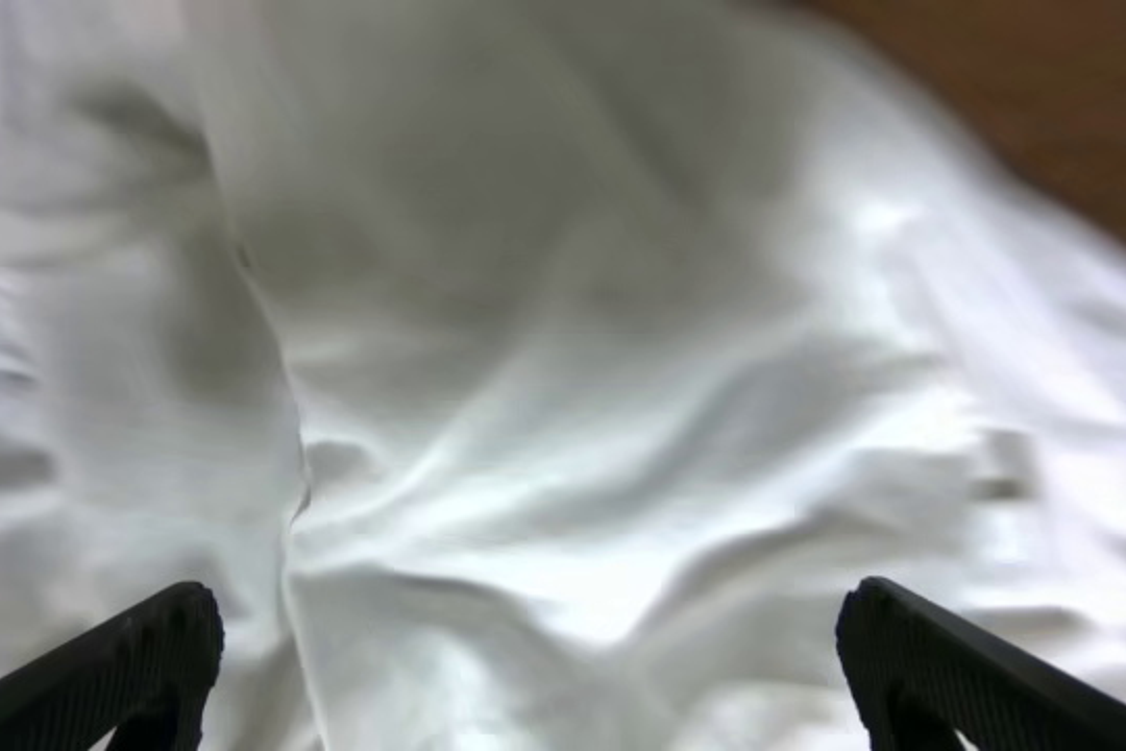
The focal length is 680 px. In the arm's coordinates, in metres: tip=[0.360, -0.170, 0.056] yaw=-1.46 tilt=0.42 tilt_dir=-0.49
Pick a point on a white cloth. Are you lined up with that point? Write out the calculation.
White cloth: at (705, 361)
Spot straight below the gripper: (458, 486)
Gap right in the image ≈ 0.062 m
Gap up in the image ≈ 0.029 m
Image right, in the arm's axes = (cos(yaw), sin(yaw)) = (cos(-1.46), sin(-1.46)) = (0.111, -0.994)
Image up, in the arm's axes = (-sin(yaw), cos(yaw)) = (0.994, 0.111)
Move = gap right × image right + gap up × image up = 0.062 × (0.111, -0.994) + 0.029 × (0.994, 0.111) = (0.036, -0.058) m
New position = tip + move = (0.360, -0.170) + (0.036, -0.058) = (0.396, -0.228) m
Length of the move = √(0.036² + (-0.058)²) = 0.068 m
Lined up (within 0.02 m)? 0.068 ≥ 0.02, so no
